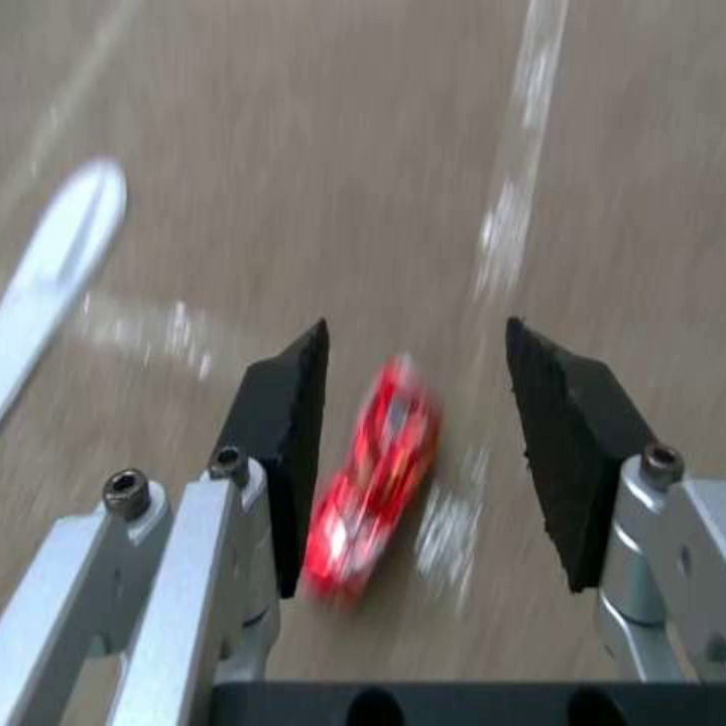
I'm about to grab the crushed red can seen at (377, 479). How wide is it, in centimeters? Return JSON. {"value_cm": 5.8}
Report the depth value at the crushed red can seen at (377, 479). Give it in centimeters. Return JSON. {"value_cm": 38.3}
